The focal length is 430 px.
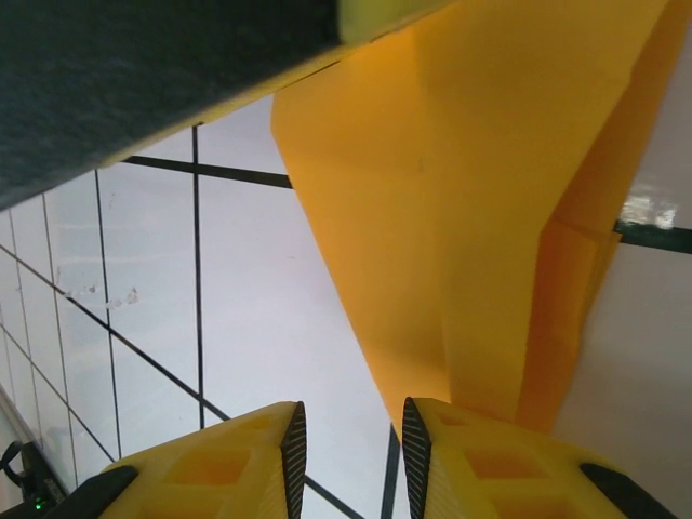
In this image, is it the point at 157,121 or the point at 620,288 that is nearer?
the point at 157,121

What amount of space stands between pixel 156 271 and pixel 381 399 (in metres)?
0.131

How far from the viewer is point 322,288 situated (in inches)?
5.02

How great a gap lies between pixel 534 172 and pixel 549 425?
2.03 inches

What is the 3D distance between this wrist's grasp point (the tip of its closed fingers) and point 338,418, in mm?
41

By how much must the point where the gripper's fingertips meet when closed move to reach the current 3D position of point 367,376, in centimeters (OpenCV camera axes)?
(0.4, -0.2, 2.8)

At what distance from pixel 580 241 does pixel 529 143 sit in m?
0.021

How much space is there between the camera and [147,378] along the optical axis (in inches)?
8.84

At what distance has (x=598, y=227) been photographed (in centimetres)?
7.7

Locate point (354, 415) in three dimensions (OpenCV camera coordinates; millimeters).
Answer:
(3, 45, 127)

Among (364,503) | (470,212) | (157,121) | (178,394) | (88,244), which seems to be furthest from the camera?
(88,244)

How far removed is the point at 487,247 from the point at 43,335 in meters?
0.393

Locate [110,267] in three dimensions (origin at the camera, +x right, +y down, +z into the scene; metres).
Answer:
(-0.129, 0.002, 0.234)

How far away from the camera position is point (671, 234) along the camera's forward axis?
71mm

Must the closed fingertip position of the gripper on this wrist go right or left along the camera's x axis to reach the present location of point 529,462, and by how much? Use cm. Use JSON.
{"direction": "right", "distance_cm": 2.7}

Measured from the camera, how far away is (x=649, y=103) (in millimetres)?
69

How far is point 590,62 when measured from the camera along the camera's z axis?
0.073 m

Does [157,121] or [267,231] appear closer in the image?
[157,121]

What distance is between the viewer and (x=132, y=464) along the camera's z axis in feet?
0.214

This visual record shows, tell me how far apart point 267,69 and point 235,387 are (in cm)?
15.2

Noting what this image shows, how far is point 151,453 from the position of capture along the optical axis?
0.223 feet

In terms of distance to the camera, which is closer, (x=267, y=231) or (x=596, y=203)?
(x=596, y=203)

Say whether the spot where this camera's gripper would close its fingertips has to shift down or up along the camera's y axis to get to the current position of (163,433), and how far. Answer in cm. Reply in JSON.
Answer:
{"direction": "down", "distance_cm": 5.4}

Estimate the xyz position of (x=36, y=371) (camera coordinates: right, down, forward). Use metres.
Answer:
(-0.289, 0.100, 0.394)

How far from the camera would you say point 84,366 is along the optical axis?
293 millimetres

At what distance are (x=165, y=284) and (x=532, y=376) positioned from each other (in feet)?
0.527

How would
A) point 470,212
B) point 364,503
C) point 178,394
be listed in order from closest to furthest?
point 470,212, point 364,503, point 178,394
